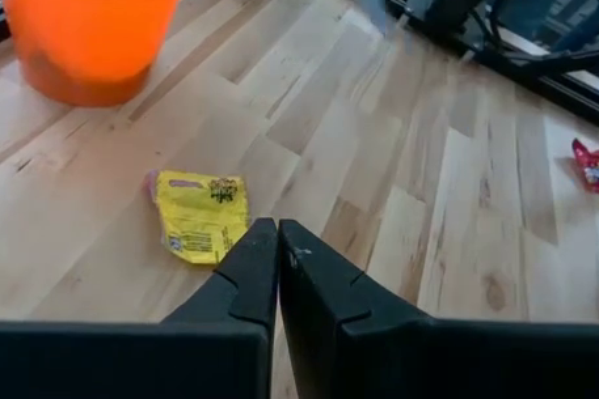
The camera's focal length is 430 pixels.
Estimate the flat yellow packet's real width, not how big it looks in the image. In inches, please.
Answer: 2.6 in
distance camera the flat yellow packet
In inches, please.
Answer: 12.1 in
